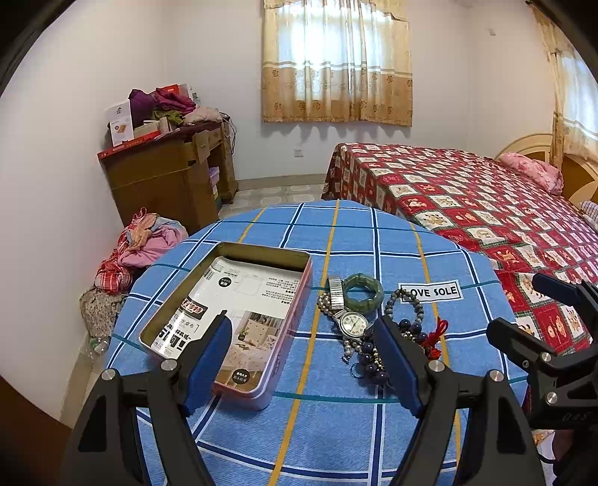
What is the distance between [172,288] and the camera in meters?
0.30

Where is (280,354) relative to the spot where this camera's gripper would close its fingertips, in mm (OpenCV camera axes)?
(-19, 56, 70)

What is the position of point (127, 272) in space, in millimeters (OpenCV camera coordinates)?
(-864, 72, 902)

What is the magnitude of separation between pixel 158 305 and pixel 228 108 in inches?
83.75

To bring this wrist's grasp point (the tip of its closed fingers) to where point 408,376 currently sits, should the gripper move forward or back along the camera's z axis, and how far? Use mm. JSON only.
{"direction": "back", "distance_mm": 62}

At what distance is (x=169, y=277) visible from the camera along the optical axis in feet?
1.05

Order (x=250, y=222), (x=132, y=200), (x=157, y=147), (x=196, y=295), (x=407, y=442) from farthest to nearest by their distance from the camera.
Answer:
(x=132, y=200) > (x=157, y=147) > (x=250, y=222) > (x=196, y=295) > (x=407, y=442)

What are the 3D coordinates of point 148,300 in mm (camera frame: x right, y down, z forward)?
(-226, 63, 280)

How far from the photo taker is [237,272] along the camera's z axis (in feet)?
1.09

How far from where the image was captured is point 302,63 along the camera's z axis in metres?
1.50

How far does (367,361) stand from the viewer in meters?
0.20

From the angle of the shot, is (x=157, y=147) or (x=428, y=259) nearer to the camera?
(x=428, y=259)

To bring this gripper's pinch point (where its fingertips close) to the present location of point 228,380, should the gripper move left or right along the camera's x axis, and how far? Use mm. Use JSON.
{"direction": "left", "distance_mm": 74}

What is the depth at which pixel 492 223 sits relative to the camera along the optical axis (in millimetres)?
439

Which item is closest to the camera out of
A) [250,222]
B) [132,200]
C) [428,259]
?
[428,259]

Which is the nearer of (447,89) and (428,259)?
(428,259)

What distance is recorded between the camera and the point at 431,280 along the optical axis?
29.8 centimetres

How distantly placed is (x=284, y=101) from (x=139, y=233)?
164.2cm

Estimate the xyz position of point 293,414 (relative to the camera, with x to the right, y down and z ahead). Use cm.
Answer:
(-0.7, 14.4, 17.6)

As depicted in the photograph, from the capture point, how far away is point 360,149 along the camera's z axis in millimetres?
1101

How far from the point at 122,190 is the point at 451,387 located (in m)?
1.51

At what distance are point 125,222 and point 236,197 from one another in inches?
45.51

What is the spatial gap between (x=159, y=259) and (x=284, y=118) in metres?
1.94

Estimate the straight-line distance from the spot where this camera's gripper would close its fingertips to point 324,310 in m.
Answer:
0.15

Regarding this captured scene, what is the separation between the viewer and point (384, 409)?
17.0cm

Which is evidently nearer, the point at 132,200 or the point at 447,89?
the point at 132,200

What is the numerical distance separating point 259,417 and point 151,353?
12.6 centimetres
